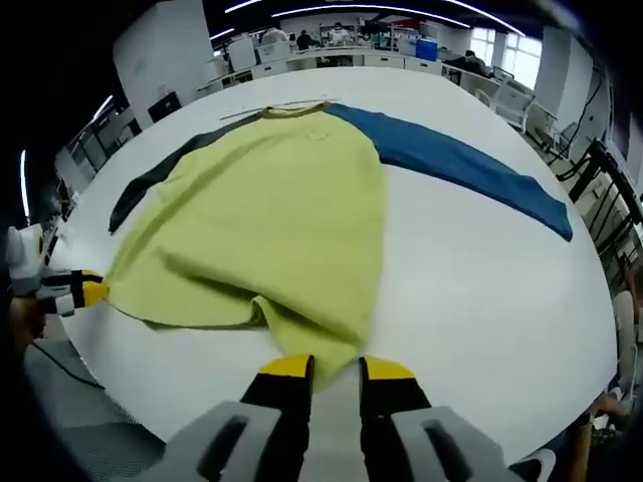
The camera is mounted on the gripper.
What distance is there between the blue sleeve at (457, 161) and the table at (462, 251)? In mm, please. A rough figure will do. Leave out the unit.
141
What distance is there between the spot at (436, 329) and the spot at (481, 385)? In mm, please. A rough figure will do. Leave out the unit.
56
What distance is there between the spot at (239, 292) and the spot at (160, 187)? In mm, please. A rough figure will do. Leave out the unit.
266
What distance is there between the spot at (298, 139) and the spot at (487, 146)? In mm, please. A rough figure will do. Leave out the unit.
305
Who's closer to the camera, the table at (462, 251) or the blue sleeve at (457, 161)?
table
